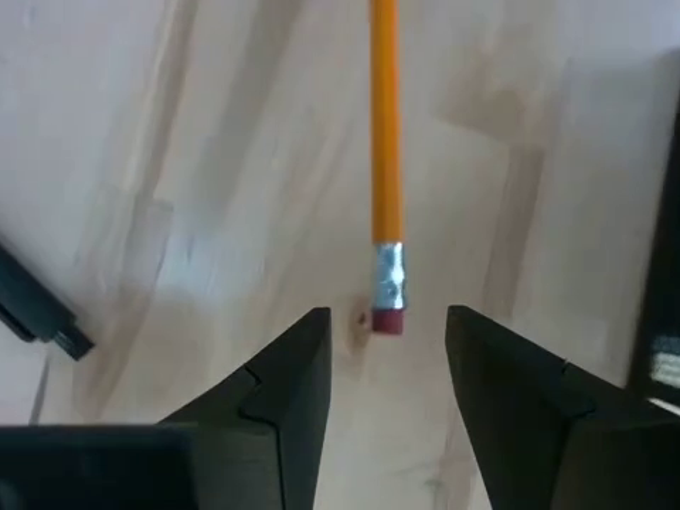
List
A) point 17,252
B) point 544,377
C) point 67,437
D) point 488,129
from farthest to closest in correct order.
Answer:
point 488,129 → point 17,252 → point 544,377 → point 67,437

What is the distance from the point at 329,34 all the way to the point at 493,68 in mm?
55

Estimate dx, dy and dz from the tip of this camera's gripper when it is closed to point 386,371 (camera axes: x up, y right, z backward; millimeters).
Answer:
(-18, 0, -32)

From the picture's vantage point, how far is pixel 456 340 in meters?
0.097

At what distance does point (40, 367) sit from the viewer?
0.416 ft

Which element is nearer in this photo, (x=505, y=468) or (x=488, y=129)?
(x=505, y=468)

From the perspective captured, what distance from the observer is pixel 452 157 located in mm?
145

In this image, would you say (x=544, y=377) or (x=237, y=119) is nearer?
(x=544, y=377)

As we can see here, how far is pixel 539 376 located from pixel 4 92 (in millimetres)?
149

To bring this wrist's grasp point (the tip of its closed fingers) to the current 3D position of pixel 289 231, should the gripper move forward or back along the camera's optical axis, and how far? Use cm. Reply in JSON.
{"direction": "forward", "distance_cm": 2.9}

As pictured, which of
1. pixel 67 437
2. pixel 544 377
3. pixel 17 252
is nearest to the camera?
pixel 67 437

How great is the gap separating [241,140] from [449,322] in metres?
0.080

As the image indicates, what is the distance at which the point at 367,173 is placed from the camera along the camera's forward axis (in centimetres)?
14.1

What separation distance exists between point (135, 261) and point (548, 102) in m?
0.140

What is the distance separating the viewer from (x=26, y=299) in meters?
0.123

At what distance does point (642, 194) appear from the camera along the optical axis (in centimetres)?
15.5

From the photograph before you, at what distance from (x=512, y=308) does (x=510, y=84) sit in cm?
7.4

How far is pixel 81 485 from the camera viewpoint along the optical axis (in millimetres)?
36

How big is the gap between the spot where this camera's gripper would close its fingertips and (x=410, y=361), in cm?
3.7

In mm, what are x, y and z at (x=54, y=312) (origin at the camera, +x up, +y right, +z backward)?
(-15, -76, -125)

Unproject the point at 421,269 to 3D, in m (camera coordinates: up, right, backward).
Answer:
(-0.005, 0.026, -0.143)

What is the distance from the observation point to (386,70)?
0.141 m

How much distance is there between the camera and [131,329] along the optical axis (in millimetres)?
130

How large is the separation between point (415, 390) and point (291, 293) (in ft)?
0.160

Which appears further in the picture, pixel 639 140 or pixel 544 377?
pixel 639 140

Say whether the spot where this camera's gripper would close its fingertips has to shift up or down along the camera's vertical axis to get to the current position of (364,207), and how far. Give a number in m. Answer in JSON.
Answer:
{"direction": "up", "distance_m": 0.033}

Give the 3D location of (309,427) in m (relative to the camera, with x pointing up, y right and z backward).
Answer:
(-0.029, -0.005, -0.076)
